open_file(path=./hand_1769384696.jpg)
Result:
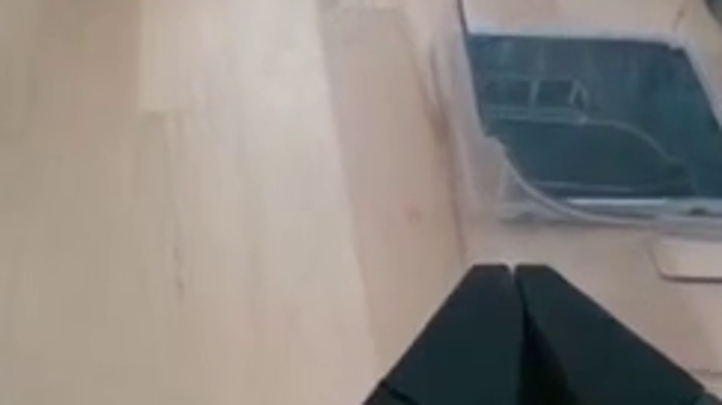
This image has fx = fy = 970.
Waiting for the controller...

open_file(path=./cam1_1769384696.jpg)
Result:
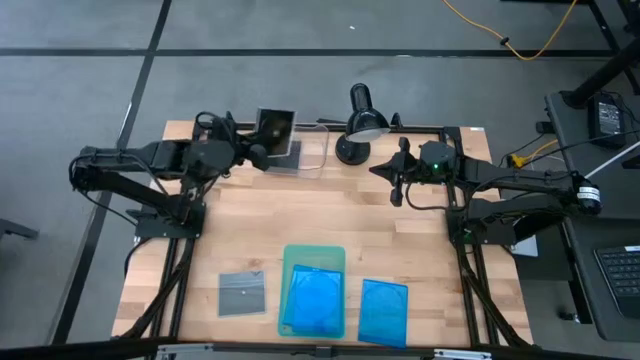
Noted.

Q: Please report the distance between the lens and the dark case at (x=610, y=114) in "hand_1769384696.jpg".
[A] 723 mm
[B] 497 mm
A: B
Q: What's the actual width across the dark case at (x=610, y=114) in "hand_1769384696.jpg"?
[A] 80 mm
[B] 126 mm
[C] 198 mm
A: B
